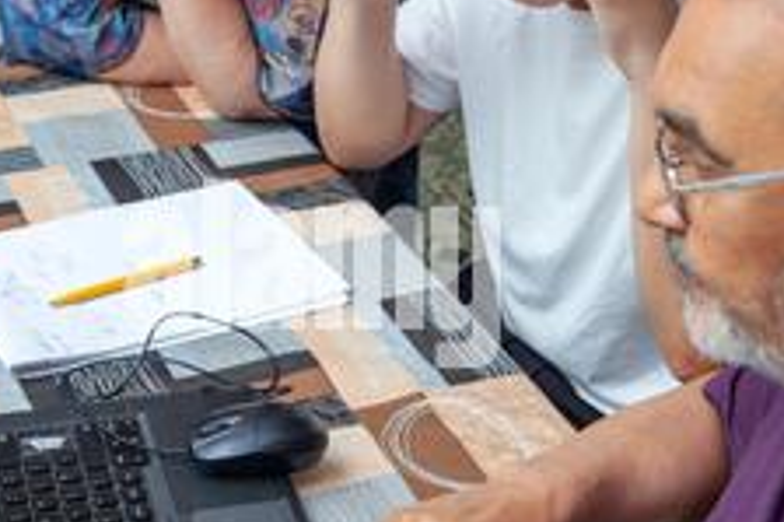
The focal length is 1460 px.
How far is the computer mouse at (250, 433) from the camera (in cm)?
109.2
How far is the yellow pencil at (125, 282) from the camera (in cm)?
132.3
